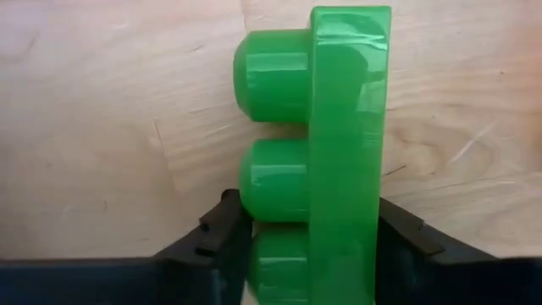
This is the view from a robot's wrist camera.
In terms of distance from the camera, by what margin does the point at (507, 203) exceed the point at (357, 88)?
0.037 metres.
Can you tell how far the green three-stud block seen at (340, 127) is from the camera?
0.069 metres.
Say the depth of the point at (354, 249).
0.074 metres.
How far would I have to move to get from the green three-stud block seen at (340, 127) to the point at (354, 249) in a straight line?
0.033 metres.
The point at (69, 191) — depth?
0.108 metres.
